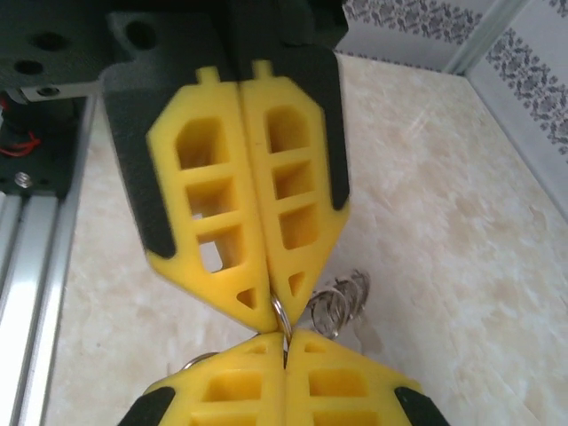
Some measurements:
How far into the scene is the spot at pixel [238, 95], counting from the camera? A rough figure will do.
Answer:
Approximately 8 cm.
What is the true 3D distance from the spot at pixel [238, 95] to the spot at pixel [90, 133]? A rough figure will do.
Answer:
Approximately 39 cm.
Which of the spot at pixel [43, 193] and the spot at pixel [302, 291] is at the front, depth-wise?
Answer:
The spot at pixel [302, 291].
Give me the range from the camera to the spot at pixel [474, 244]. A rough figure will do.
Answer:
Approximately 47 cm.
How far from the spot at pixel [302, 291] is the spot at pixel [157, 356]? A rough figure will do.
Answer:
Approximately 25 cm.
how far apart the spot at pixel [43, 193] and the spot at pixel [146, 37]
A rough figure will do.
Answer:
Approximately 33 cm.
